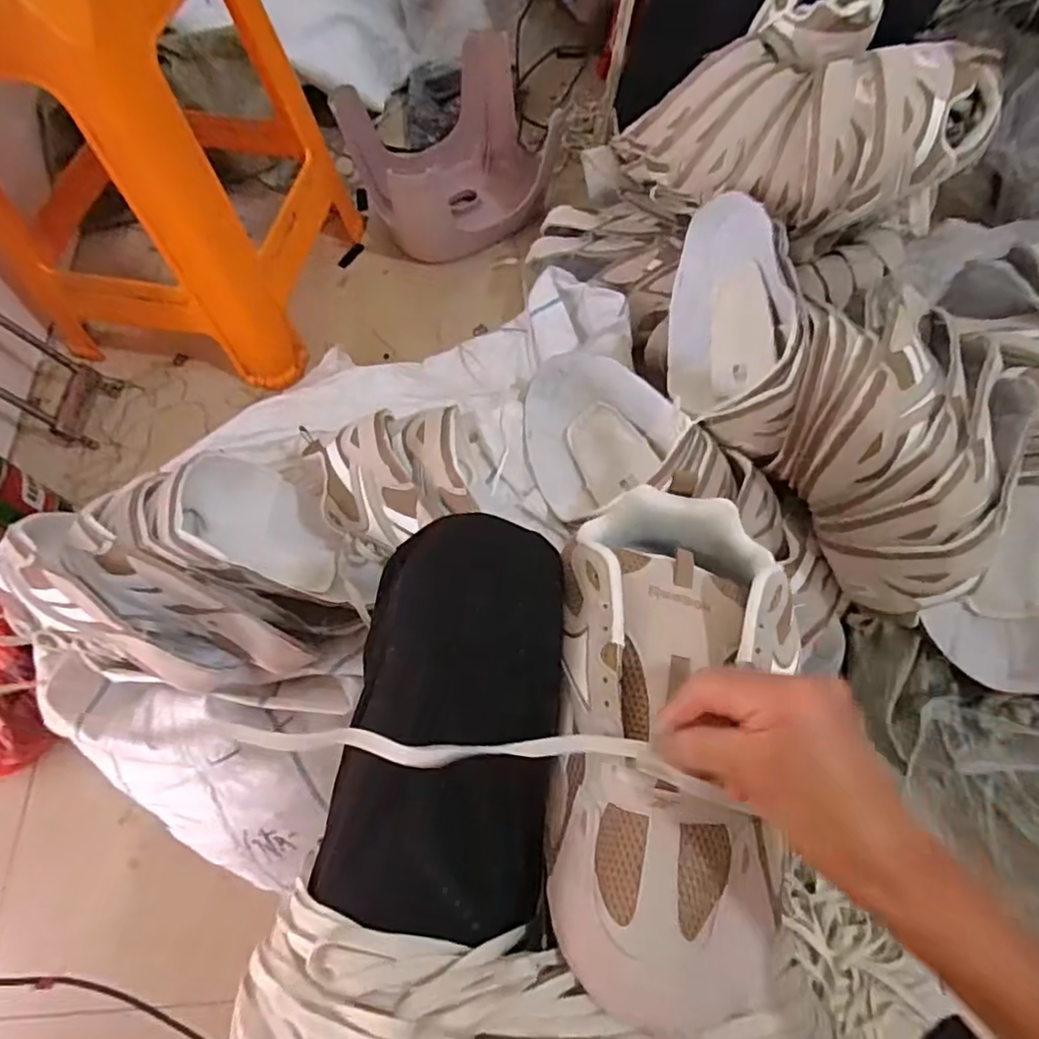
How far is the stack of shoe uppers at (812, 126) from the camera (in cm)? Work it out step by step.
Edge pixels: (622, 133), (987, 140)
Physical span ≈ 39.9 cm
Apparent span = √((987 - 622)² + (140 - 133)²) = 365 px
Focal length ≈ 630 px
Depth = focal length · physical span / apparent span = 630 · 39.9 / 365 = 68.9 cm
